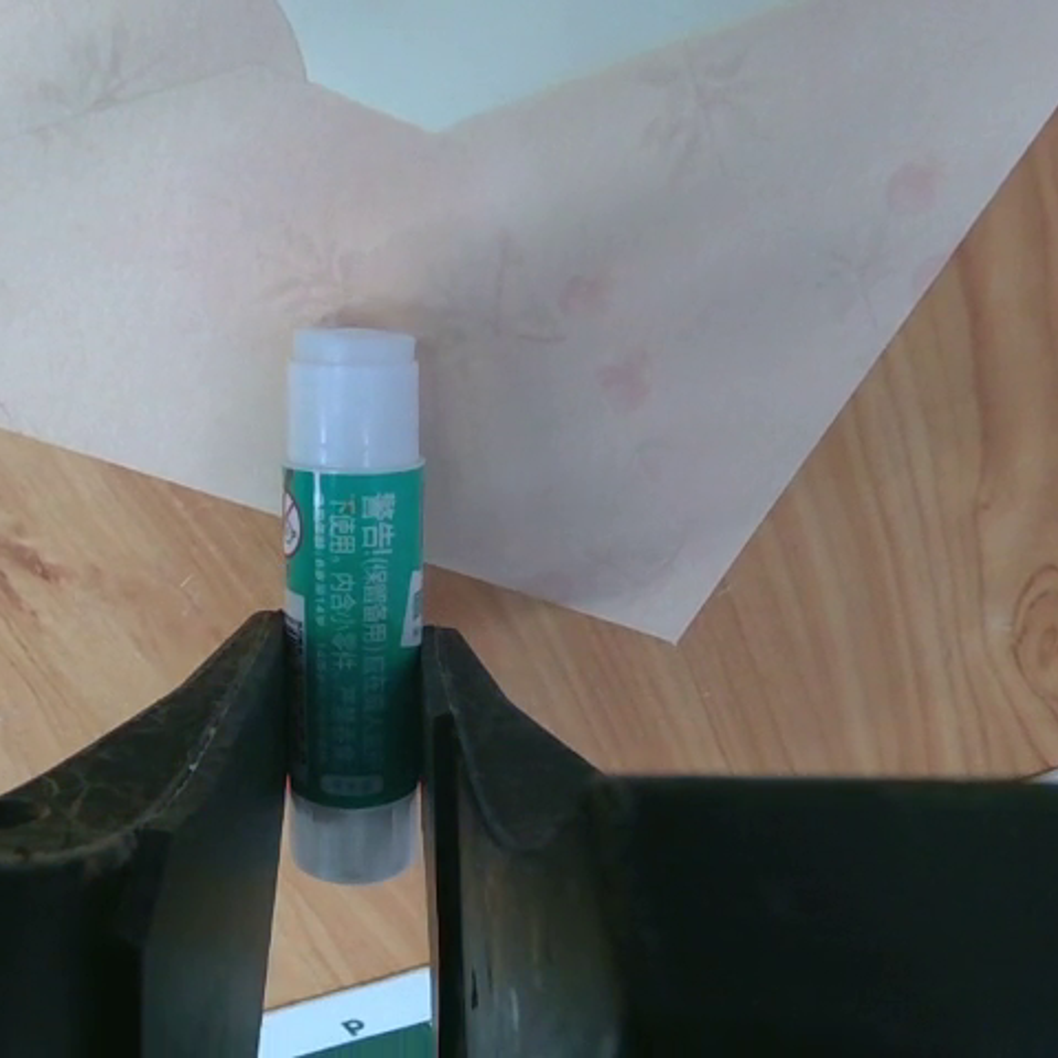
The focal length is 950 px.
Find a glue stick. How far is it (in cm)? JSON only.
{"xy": [351, 375], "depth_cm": 12.1}
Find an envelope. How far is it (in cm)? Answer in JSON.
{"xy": [34, 199], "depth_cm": 12.5}
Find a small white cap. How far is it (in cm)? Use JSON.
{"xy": [351, 843], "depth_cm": 13.4}
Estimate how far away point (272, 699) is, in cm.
12.6
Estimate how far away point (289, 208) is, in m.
0.12
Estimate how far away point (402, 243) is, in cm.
12.8
